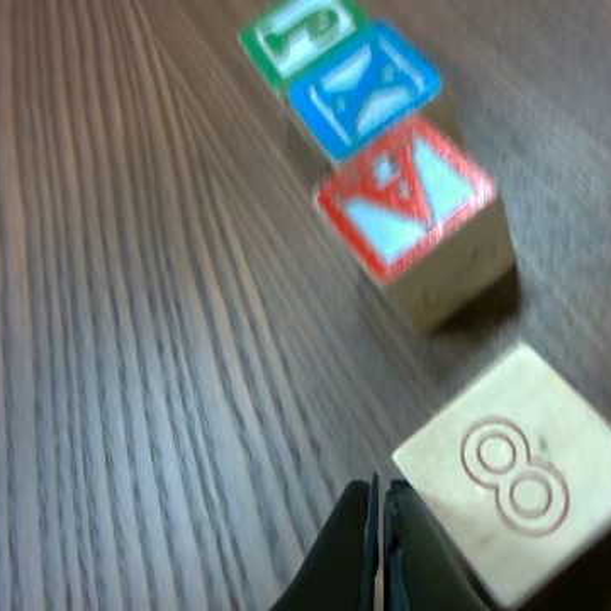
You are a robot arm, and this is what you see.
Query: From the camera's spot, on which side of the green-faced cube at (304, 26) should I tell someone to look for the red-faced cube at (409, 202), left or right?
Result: Right
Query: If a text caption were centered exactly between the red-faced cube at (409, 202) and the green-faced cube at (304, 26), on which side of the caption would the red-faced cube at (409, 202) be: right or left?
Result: Right
